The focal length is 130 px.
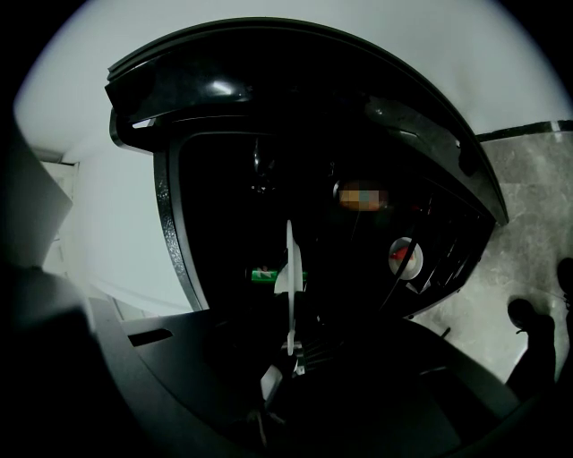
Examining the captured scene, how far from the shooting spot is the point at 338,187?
0.286m

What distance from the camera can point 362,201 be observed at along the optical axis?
0.269 m

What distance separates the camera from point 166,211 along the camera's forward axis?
0.353 feet

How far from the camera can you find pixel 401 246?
395 mm

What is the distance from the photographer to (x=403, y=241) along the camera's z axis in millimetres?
389

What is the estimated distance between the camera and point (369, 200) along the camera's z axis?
0.878 feet
